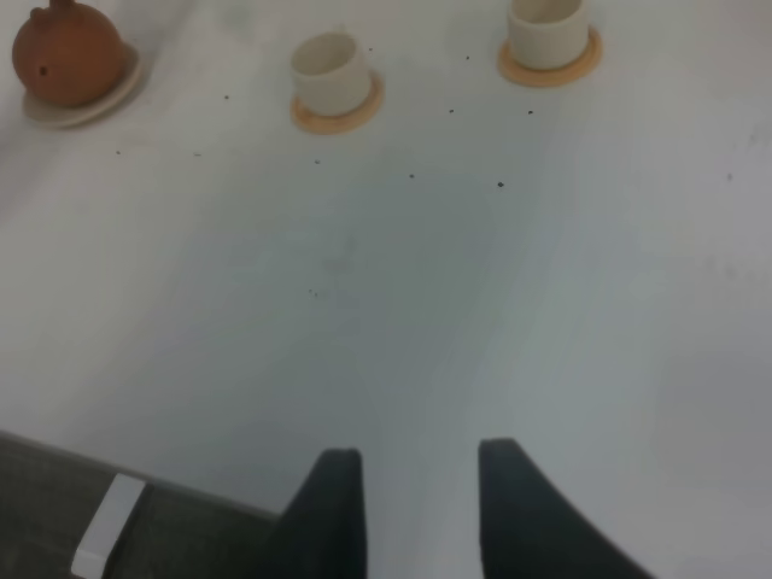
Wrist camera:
The TCP must translate sideways to align with the brown teapot, by 19 cm left.
Pointing the TCP at the brown teapot means moving it in the image up.
The axial distance from the jaws to the brown teapot is 37 cm.
